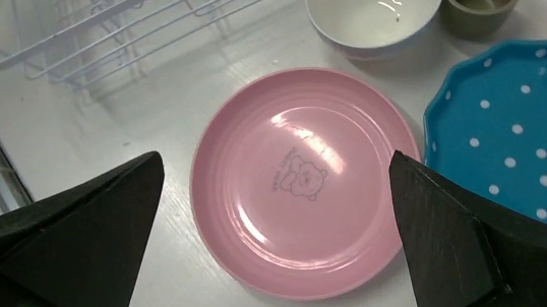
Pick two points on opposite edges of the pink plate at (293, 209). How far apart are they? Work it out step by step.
Real size ≈ 19.7 cm
Edge pixels: (279, 295), (323, 69)
Apparent size = √((323 − 279)² + (295 − 69)²) = 230 px
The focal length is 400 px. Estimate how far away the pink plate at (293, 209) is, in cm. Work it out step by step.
Depth = focal length × real size ÷ apparent size = 400 × 19.7 ÷ 230 = 34.3 cm
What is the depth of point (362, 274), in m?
0.31
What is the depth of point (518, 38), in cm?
36.8
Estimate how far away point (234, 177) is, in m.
0.37
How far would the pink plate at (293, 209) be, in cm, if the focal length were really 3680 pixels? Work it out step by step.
Depth = focal length × real size ÷ apparent size = 3680 × 19.7 ÷ 230 = 315.2 cm
